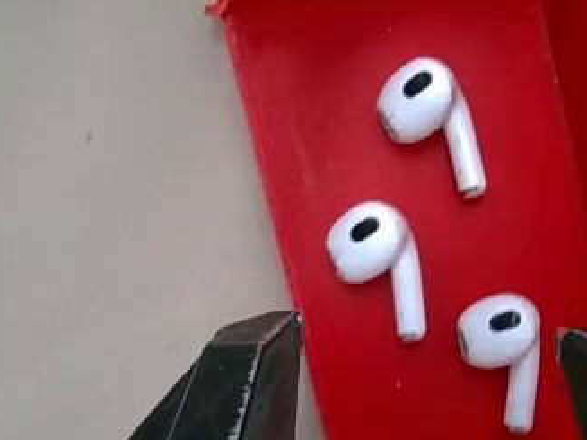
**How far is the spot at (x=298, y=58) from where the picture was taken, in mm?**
The camera is 158 mm from the spot at (x=298, y=58).

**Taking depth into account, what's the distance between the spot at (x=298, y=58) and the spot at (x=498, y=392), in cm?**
My estimate is 8.5 cm.

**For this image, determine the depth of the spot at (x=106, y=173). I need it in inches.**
Roughly 6.2 in.

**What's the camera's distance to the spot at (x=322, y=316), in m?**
Close to 0.154 m.

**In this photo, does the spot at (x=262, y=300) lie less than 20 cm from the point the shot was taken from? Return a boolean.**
true

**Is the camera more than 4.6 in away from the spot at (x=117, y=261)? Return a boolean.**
true

